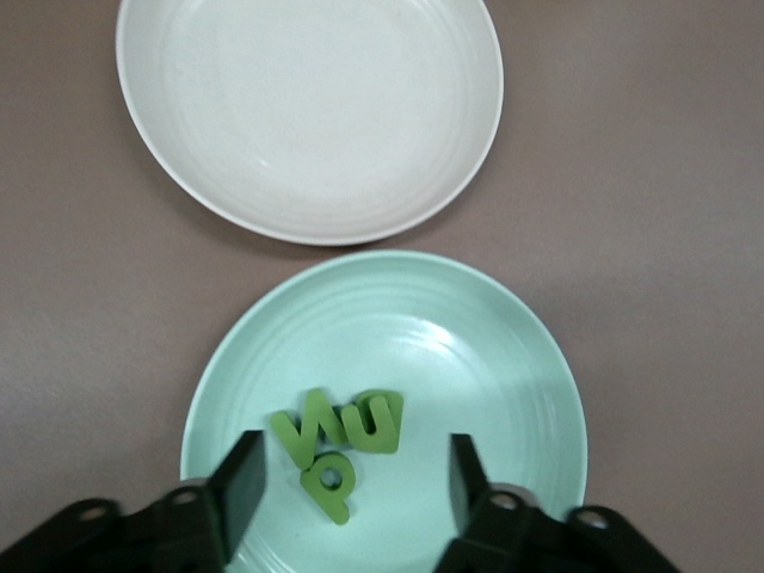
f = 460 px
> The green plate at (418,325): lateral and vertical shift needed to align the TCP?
right 2.8 cm; up 3.7 cm
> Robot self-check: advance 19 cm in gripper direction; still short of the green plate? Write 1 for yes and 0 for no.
0
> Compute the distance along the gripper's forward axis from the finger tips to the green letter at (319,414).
6.6 cm
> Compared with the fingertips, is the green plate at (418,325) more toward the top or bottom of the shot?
top
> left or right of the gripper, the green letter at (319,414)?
left
